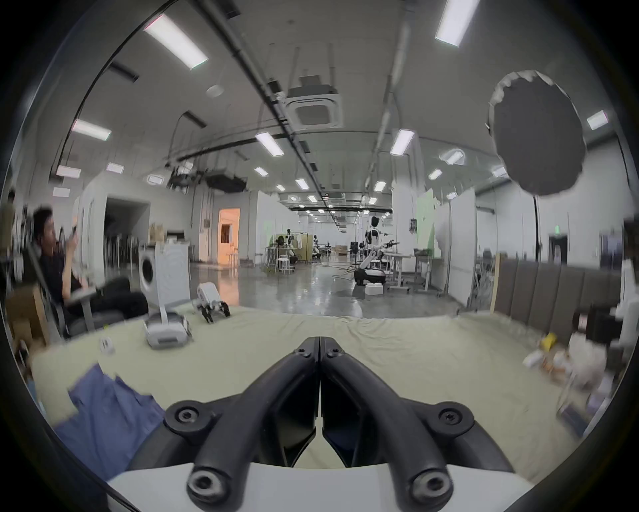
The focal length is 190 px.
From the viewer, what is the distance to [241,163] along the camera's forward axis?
651.8cm

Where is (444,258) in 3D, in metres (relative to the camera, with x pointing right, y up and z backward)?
(2.454, -0.035, -3.197)

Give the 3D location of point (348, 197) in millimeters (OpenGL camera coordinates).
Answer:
(1210, 2462, -7594)

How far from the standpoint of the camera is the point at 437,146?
5315 mm

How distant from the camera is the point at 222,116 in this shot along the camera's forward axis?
4307 millimetres

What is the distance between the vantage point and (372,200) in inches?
282.79

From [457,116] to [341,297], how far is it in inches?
236.76

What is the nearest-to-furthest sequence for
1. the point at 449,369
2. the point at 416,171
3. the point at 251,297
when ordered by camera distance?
the point at 449,369
the point at 251,297
the point at 416,171

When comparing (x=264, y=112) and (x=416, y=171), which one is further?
(x=416, y=171)

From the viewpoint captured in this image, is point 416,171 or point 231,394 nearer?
point 231,394

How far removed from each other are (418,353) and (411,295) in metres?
3.045

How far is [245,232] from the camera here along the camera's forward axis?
677.4 centimetres

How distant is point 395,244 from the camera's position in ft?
13.015

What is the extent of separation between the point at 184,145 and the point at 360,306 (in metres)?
8.330

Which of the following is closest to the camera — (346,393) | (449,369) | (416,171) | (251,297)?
(346,393)

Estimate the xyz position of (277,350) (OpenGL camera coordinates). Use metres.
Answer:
(-0.156, -0.340, -0.621)

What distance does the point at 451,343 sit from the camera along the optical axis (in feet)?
2.015

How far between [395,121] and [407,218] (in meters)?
3.184

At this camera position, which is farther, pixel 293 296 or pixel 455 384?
pixel 293 296

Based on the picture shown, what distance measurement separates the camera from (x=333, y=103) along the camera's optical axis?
248.0 cm

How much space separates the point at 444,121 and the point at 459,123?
54.2 centimetres

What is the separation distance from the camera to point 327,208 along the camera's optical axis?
732.1cm

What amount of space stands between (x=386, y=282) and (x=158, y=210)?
7738 mm
